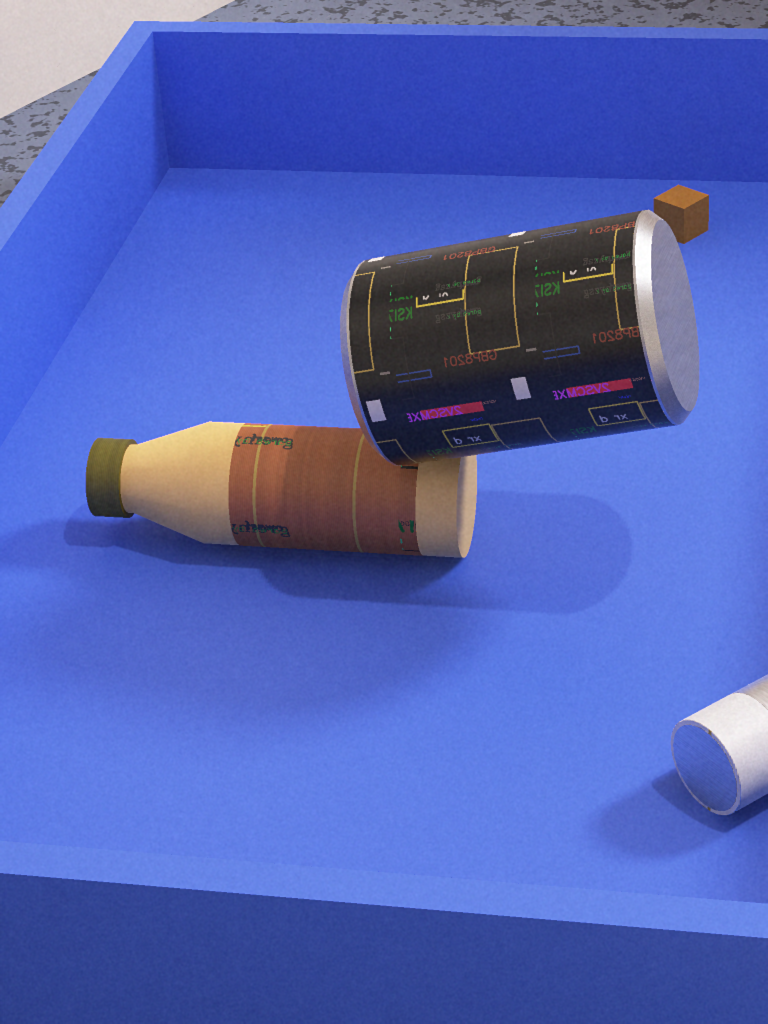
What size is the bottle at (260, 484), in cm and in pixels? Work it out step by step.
Real size ≈ 14.6 cm
Opposite edges: (86, 475), (476, 496)
Size in pixels = √((476 - 86)² + (496 - 475)²) = 391 px
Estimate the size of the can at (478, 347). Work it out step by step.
Real size ≈ 12.6 cm
Opposite edges: (344, 370), (694, 312)
Size in pixels = √((694 - 344)² + (370 - 312)²) = 355 px
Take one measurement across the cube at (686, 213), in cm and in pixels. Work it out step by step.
Real size ≈ 2.4 cm
Opposite edges: (672, 188), (698, 234)
Size in pixels = √((698 - 672)² + (234 - 188)²) = 53 px
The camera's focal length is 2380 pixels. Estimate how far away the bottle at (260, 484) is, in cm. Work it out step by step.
Depth = focal length · real size / size in pixels = 2380 · 14.6 / 391 = 88.9 cm
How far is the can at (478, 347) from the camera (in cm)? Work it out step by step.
Depth = focal length · real size / size in pixels = 2380 · 12.6 / 355 = 84.5 cm
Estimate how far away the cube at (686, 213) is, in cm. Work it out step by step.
Depth = focal length · real size / size in pixels = 2380 · 2.4 / 53 = 107.8 cm
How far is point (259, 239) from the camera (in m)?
1.114
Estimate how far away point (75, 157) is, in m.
1.045
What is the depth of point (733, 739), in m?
0.737
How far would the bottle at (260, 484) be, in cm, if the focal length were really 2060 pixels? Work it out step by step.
Depth = focal length · real size / size in pixels = 2060 · 14.6 / 391 = 76.9 cm
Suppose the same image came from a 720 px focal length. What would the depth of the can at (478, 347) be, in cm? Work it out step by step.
Depth = focal length · real size / size in pixels = 720 · 12.6 / 355 = 25.6 cm
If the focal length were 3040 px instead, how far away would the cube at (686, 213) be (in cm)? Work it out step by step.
Depth = focal length · real size / size in pixels = 3040 · 2.4 / 53 = 137.7 cm
